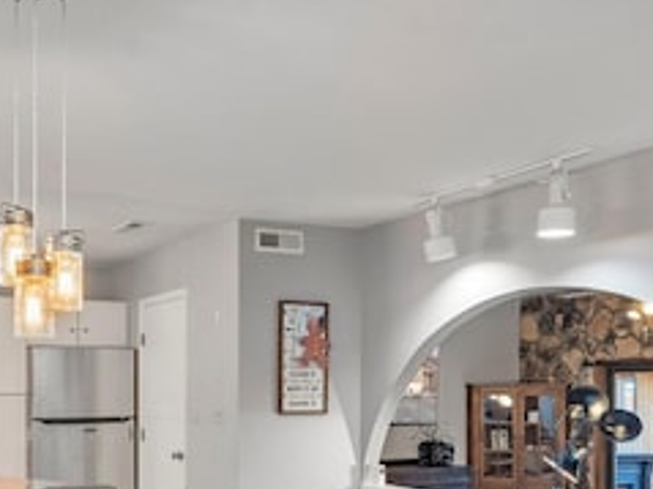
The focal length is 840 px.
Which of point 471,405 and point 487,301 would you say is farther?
point 471,405

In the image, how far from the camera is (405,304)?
5240mm

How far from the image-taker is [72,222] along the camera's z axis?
5.06 meters

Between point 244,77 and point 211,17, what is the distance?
19.2 inches

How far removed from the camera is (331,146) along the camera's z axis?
375 cm

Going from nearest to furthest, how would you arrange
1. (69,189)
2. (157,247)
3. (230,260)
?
1. (69,189)
2. (230,260)
3. (157,247)

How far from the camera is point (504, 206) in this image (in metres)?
4.69

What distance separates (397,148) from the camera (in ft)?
12.6

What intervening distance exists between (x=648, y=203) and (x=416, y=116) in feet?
4.09

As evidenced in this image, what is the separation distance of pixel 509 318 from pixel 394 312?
2421mm

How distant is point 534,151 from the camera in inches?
157

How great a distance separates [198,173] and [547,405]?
404cm

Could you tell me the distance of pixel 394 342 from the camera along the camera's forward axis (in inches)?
208

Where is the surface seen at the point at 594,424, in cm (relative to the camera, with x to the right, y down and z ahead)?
(191, 136, 657)

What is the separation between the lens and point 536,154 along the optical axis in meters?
4.03

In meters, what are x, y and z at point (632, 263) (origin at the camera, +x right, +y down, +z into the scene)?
(1.30, 0.11, 4.06)

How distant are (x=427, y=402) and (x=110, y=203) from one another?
349 cm

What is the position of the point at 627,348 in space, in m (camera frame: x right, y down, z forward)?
(2.10, 0.79, 6.59)

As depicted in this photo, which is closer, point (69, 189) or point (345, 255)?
point (69, 189)

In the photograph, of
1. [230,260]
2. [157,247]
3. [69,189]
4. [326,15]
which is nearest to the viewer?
[326,15]

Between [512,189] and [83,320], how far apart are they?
11.5ft

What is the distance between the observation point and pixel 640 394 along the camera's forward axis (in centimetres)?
650

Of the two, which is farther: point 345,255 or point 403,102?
point 345,255
